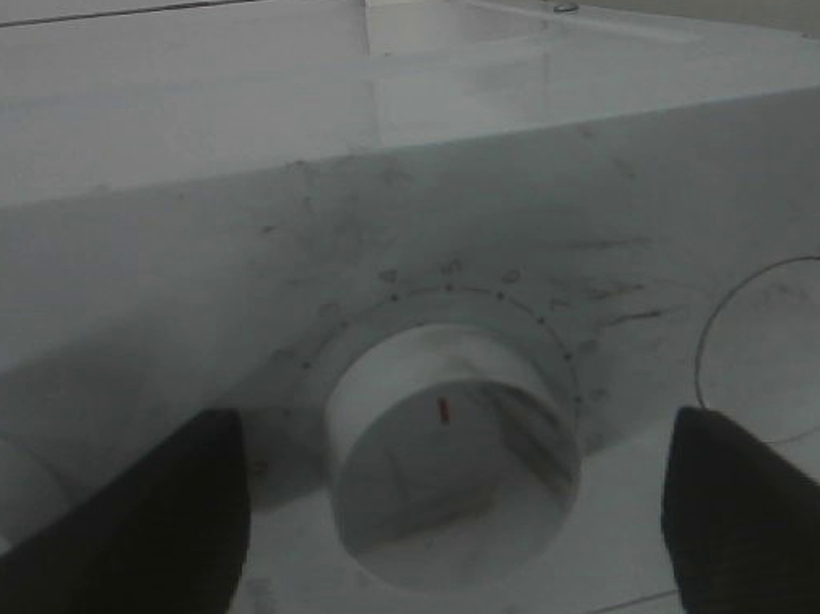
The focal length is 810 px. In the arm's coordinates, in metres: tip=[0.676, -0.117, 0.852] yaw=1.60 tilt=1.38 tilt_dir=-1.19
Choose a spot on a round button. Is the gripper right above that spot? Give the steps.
Round button: pixel (788, 346)
Spot straight below the gripper: (450, 469)
Gap right in the image ≈ -0.012 m, ignoring height (the point only appears right of the landing spot because of the viewpoint)
Gap up in the image ≈ 0.001 m
Image right, in the arm's axes = (cos(yaw), sin(yaw)) = (cos(1.60), sin(1.60)) = (-0.029, 1.000)
Image up, in the arm's axes = (-sin(yaw), cos(yaw)) = (-1.000, -0.029)
Move = gap right × image right + gap up × image up = -0.012 × (-0.029, 1.000) + 0.001 × (-1.000, -0.029) = (-0.001, -0.012) m
Goal = tip + move = (0.676, -0.117) + (-0.001, -0.012) = (0.675, -0.129) m
Distance to move = √((-0.001)² + (-0.012)²) = 0.012 m
Lined up (within 0.02 m)? 0.012 < 0.02, so yes
